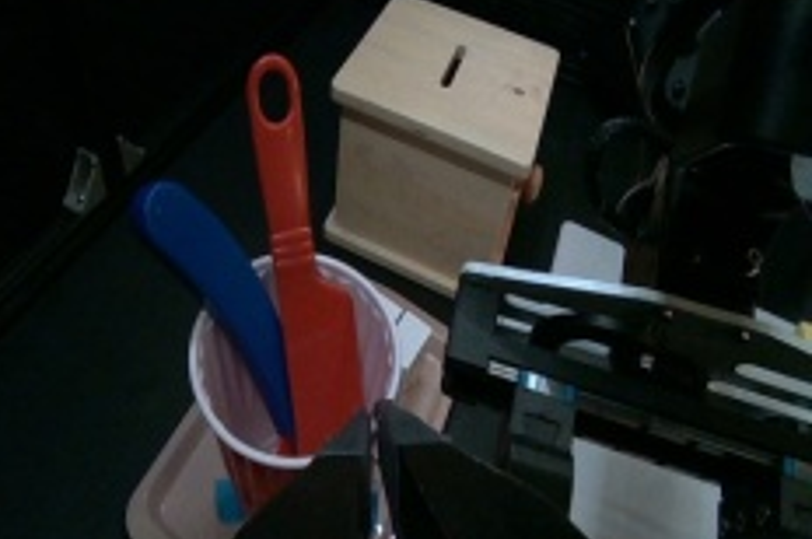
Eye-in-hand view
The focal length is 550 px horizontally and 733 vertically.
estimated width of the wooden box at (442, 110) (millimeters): 139
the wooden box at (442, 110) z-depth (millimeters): 392
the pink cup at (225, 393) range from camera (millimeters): 288
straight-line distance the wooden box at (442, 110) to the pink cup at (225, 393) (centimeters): 22.0
